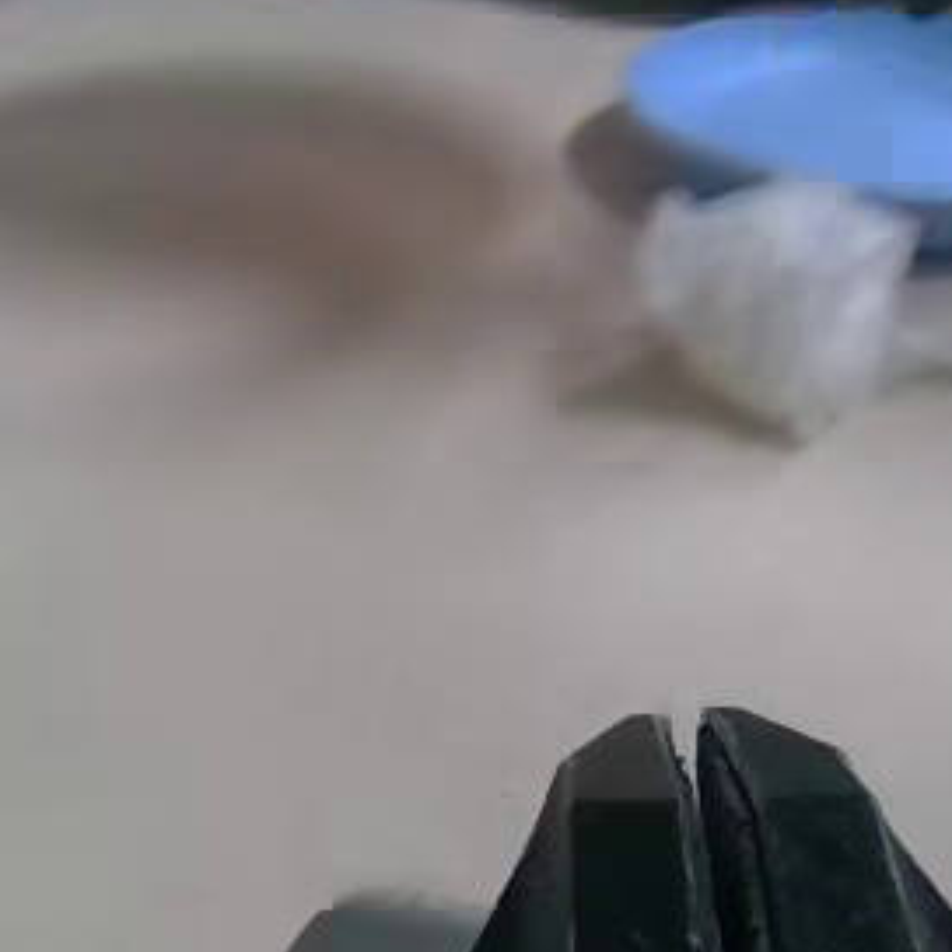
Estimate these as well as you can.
Is the white tissue narrower than 4.6 cm or not? (yes/no)
no
what sideways direction should the white tissue move in to be centred in the image horizontally?
left
